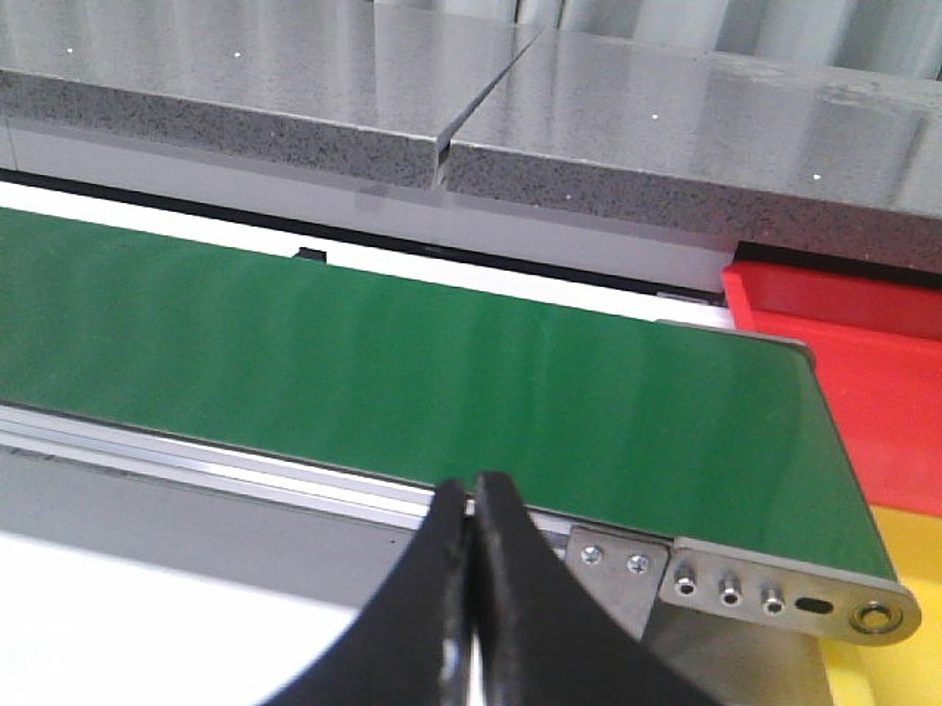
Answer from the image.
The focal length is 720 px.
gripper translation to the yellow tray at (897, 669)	16.7cm to the right; 15.5cm down; 12.8cm forward
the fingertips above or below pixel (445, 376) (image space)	below
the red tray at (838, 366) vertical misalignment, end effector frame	11.8cm down
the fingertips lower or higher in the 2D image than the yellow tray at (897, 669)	higher
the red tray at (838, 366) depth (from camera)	48.3cm
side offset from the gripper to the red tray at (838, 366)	24.0cm to the right
